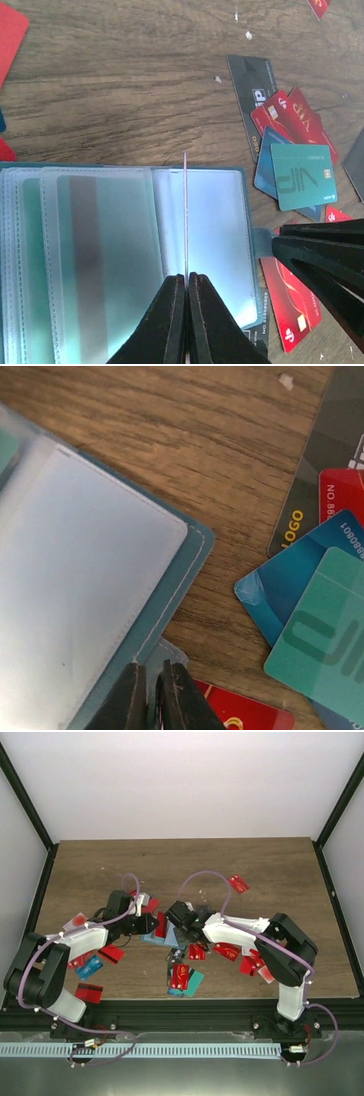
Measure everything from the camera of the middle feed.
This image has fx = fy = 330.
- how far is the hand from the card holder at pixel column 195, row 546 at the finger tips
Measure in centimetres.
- about 4.7 cm
